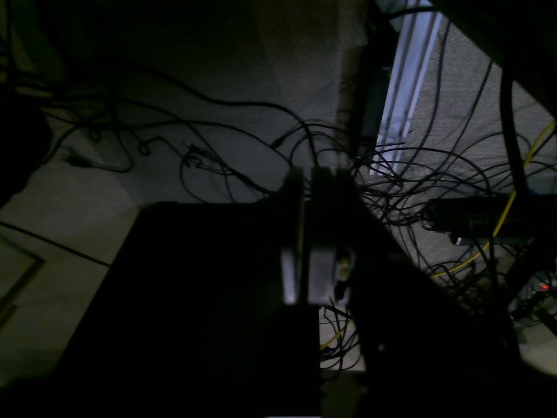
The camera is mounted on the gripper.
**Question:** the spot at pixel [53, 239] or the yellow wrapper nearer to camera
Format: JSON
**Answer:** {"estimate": null}

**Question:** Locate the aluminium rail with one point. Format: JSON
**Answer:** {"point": [408, 76]}

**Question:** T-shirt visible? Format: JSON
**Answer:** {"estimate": false}

